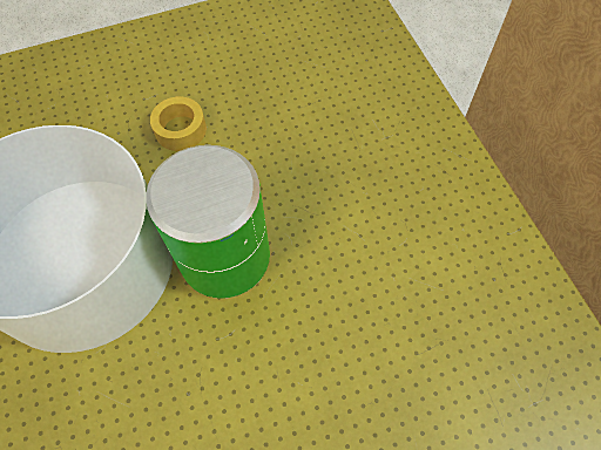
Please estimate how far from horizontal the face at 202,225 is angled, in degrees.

0°.

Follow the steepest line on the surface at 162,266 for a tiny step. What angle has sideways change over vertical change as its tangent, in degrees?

0°.

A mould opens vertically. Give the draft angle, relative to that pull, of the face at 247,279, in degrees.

0°.

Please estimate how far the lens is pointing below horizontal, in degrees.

62°.

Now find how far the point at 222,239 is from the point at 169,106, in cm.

21 centimetres.

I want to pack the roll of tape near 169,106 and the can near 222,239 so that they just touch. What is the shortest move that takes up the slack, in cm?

8 centimetres.

